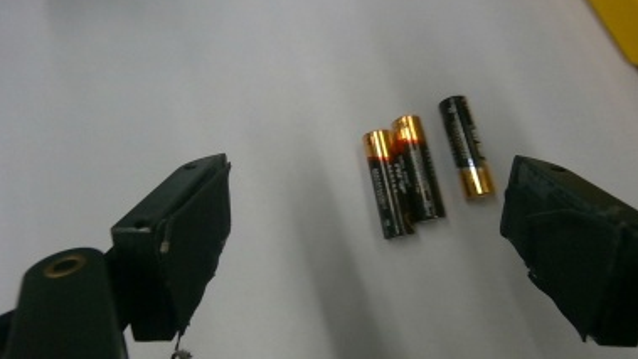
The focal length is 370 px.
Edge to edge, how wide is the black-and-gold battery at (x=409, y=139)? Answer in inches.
about 0.5 inches
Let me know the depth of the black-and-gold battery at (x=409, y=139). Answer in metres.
about 0.169 metres
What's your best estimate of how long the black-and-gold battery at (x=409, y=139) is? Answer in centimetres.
about 4.9 centimetres
